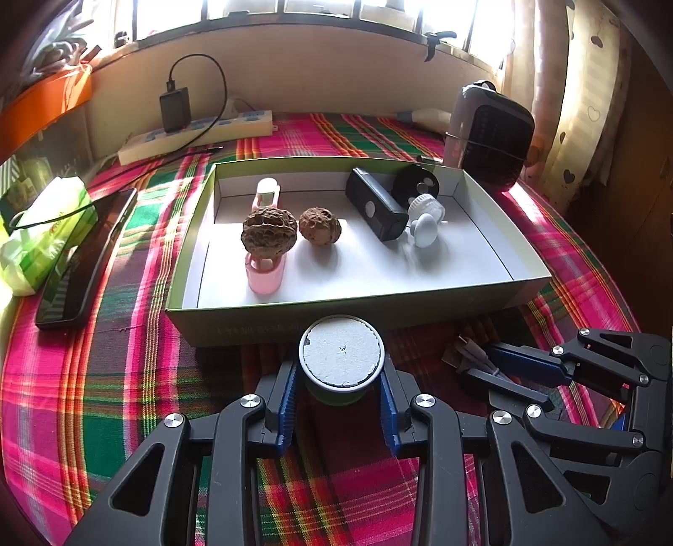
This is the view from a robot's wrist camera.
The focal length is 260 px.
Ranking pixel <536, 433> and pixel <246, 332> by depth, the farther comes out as pixel <246, 332>.
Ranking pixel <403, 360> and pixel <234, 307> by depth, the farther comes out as pixel <403, 360>.
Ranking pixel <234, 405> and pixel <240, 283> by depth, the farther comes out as pixel <240, 283>.
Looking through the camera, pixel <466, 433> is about 2.5 inches away.
